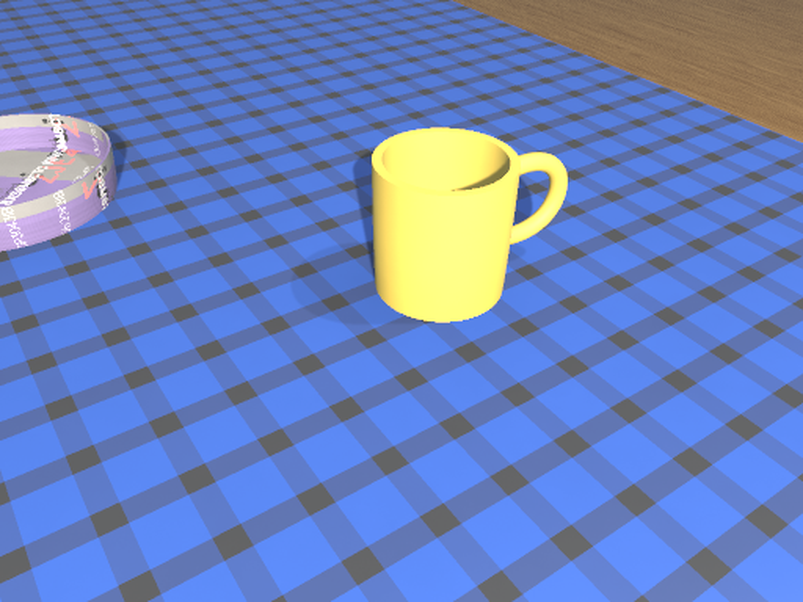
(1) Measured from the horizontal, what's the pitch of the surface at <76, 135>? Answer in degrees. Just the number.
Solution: 87
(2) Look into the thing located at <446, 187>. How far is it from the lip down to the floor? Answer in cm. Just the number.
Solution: 6.7
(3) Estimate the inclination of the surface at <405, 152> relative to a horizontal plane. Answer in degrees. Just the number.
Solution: 90
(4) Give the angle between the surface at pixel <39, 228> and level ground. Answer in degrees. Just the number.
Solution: 85
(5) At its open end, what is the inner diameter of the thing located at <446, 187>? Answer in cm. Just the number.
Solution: 6.3
